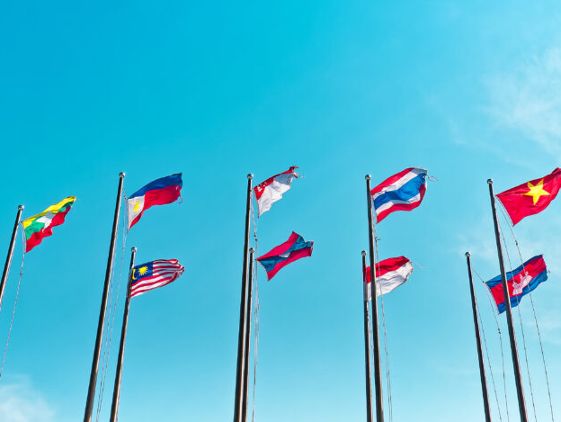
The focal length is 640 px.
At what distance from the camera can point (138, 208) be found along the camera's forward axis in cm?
2289

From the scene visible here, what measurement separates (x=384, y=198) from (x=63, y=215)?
466 inches

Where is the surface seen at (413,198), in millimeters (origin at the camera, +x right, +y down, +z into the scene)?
(4522, -427, 21443)

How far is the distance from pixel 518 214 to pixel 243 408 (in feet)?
37.3

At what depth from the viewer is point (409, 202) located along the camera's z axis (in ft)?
70.4

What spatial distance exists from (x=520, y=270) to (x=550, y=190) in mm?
3430

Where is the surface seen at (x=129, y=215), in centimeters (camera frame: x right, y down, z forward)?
(-532, 17, 2281)

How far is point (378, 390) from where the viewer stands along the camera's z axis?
1656cm

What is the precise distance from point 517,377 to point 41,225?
17328 millimetres

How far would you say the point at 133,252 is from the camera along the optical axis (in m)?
25.3

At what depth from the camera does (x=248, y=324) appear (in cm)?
1831

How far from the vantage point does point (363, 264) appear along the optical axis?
75.8 ft

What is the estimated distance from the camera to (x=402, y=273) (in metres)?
21.9

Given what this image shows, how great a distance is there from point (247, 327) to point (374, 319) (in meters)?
3.70

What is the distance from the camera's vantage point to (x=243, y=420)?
18.1 metres

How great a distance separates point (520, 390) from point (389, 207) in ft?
23.6

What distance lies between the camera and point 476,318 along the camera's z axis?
22.6 metres

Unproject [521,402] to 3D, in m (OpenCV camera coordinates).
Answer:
(7.06, 5.61, 18.05)
